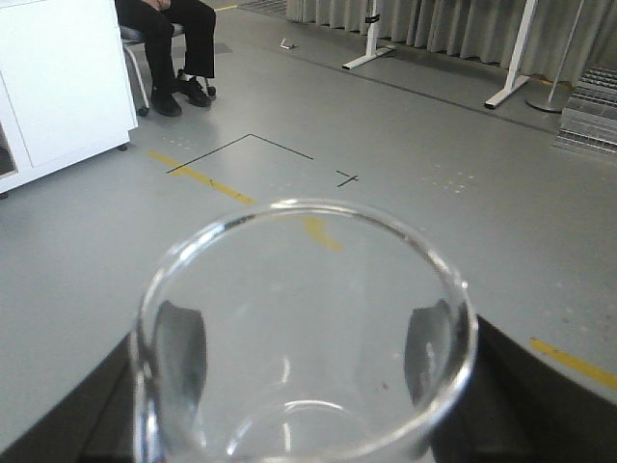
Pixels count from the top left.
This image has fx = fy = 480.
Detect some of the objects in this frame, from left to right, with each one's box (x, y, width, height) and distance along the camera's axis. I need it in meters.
white cabinet: [0, 0, 137, 192]; 1.999 m
white metal stand: [342, 0, 53, 69]; 3.602 m
white metal stand: [485, 0, 53, 109]; 3.065 m
round base pole stand: [525, 0, 60, 113]; 2.981 m
round base pole stand: [525, 84, 46, 29]; 3.027 m
metal step: [552, 129, 65, 32]; 2.580 m
metal step: [561, 88, 56, 42]; 2.615 m
metal step: [577, 68, 40, 27]; 2.815 m

